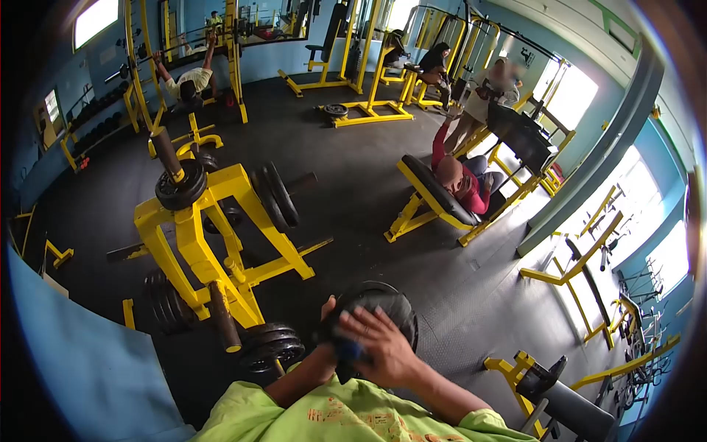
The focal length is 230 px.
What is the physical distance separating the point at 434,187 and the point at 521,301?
4.857 ft

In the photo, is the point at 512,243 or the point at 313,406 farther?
the point at 512,243

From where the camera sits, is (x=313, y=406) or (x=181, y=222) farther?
(x=181, y=222)

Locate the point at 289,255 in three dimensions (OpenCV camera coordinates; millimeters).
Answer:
(-319, 154, 1076)

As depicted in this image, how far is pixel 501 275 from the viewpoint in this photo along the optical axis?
1753 mm

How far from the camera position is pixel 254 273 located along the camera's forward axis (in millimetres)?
1068

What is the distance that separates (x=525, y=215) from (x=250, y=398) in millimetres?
3108

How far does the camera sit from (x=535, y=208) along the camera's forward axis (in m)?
2.464

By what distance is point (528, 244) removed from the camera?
1979mm

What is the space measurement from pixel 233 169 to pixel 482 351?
1.848 m

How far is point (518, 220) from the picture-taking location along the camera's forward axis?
85.36 inches

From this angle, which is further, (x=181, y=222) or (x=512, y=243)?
(x=512, y=243)

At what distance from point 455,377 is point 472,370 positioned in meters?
0.140

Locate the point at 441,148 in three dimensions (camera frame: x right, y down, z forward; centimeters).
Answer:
(65.2, -56.5, 156.3)

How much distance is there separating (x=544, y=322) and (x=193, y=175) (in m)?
2.741

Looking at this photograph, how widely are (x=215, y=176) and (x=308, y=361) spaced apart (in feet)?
1.712

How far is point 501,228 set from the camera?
196.8 cm

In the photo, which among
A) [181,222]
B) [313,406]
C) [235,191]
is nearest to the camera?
[313,406]

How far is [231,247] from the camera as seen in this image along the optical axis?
3.637 feet

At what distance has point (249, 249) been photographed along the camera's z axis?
1.537 meters

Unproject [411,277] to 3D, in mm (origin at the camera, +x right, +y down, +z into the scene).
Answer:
(403, 384, 1563)

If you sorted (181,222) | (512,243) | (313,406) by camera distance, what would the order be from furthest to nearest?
(512,243) → (181,222) → (313,406)

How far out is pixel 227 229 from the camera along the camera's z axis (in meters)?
1.053
